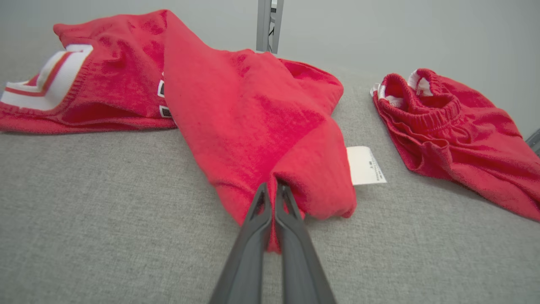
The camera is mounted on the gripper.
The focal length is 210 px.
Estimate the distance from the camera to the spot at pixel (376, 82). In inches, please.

12.5 inches.

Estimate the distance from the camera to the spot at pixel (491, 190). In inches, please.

6.5 inches.

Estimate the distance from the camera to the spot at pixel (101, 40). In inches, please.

6.3 inches.

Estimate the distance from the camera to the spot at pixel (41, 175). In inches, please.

5.3 inches.

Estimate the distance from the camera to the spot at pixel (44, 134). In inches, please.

6.2 inches.

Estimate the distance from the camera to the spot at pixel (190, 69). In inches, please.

5.6 inches.

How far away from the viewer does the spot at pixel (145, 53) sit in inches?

6.3 inches.

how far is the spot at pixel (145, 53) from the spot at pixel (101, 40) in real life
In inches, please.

1.6 inches.

